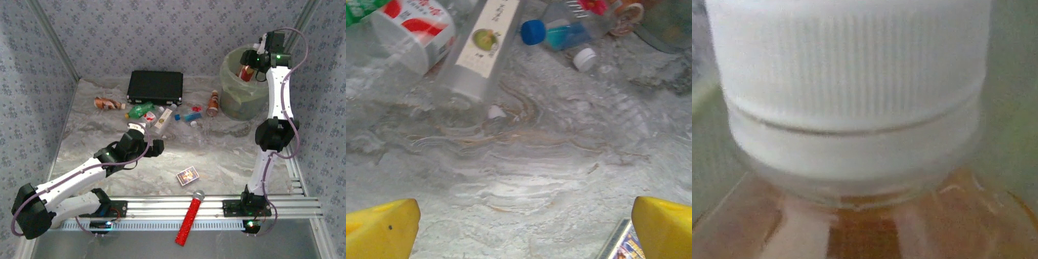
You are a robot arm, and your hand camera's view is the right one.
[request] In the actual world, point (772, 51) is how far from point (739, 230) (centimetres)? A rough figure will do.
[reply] 4 cm
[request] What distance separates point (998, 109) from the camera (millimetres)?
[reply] 191 mm
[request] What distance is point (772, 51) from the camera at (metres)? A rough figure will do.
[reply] 0.05 m
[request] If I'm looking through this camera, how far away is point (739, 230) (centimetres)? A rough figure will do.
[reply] 7 cm
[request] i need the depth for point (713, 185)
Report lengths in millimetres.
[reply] 160 mm
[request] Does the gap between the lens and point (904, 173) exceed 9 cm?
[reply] No
